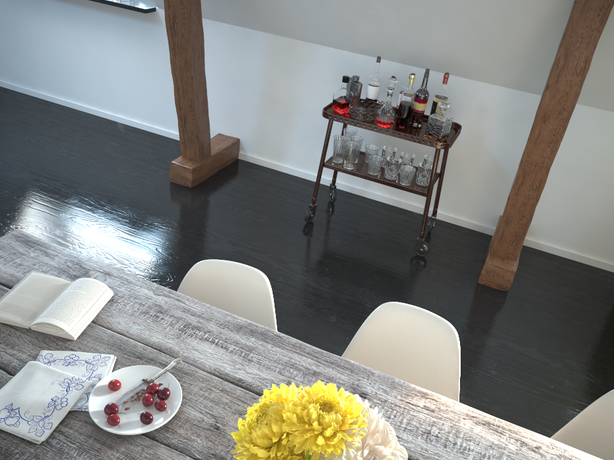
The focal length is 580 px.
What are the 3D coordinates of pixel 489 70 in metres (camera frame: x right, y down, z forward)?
(1.04, -0.91, 3.31)

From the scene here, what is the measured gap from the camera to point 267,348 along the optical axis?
1.54 metres

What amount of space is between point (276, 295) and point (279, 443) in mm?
2061

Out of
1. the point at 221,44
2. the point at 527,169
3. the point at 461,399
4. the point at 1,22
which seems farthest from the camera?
the point at 1,22

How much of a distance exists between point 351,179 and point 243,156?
0.86 metres

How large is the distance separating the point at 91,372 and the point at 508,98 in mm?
2862

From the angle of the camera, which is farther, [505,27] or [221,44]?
[221,44]

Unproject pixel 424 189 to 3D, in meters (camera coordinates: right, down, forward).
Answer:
(0.68, -0.23, 3.36)

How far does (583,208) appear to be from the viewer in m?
3.50

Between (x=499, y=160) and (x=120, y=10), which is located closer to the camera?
(x=499, y=160)

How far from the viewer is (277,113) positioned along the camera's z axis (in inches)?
161

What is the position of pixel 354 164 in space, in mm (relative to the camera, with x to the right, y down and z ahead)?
(281, -390, 3467)

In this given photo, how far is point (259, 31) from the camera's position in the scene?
3.87 meters

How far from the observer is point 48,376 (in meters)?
1.35

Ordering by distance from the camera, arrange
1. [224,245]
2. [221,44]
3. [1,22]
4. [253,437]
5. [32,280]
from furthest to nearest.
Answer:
[1,22]
[221,44]
[224,245]
[32,280]
[253,437]

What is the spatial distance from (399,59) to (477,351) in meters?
1.81

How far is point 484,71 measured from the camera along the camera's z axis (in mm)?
3333

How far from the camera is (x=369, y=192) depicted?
4.05m

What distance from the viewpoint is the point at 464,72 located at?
3407mm

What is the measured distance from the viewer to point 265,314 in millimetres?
1801

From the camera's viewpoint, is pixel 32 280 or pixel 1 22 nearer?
pixel 32 280

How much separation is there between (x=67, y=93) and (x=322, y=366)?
4.15m

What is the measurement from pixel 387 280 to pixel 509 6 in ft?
5.00
